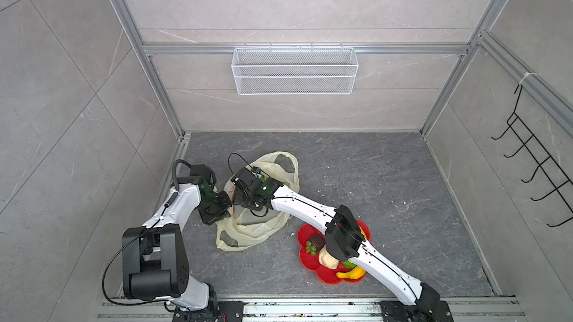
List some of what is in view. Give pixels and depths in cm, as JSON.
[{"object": "white wire mesh basket", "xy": [253, 74], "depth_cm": 95.2}]
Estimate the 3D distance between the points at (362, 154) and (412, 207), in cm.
29.8
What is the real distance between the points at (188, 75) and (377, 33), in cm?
74.1
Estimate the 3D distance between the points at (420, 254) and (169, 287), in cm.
78.0
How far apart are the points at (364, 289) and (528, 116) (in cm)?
70.4
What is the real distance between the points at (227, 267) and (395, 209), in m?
0.642
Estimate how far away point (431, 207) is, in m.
0.984
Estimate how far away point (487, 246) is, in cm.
90.7
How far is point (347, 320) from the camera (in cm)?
74.5
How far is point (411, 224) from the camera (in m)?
0.936
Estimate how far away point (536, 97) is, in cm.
68.0
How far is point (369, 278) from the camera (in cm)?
82.2
